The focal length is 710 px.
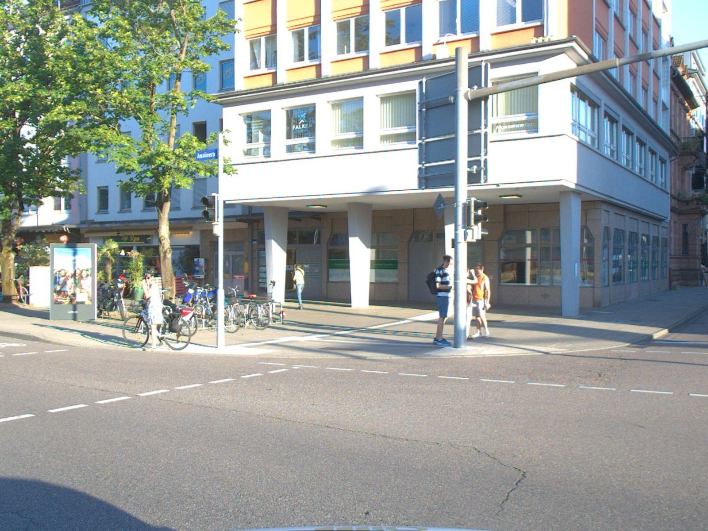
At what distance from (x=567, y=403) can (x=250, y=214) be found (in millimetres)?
29455

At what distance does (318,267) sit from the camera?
34.8 m

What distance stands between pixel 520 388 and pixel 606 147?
2053cm

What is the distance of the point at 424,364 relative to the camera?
12671 millimetres

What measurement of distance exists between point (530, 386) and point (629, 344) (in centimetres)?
740

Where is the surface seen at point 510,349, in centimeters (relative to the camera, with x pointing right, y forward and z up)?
(332, 1532, -171)

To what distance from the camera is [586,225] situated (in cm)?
2826

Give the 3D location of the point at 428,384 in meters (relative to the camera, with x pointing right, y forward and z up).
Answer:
(1.04, 10.07, -1.60)

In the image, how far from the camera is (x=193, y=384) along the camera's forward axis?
1003 centimetres

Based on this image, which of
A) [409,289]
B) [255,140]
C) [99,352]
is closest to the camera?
[99,352]

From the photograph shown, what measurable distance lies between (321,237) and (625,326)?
1729 centimetres

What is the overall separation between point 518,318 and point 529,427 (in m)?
16.0

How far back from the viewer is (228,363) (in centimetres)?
1278

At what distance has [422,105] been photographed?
17008 mm

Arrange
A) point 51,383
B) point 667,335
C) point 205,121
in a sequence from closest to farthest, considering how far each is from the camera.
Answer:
point 51,383, point 667,335, point 205,121

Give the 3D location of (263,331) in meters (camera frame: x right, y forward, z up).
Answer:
(-2.49, 19.67, -1.74)

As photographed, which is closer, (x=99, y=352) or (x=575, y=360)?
(x=575, y=360)

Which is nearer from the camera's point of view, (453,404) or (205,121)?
(453,404)

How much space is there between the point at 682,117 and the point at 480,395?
4907 centimetres

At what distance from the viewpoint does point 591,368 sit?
12.2m

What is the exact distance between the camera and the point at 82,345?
1556cm

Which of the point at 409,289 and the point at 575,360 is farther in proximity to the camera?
the point at 409,289

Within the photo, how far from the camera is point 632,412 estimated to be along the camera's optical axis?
8047mm
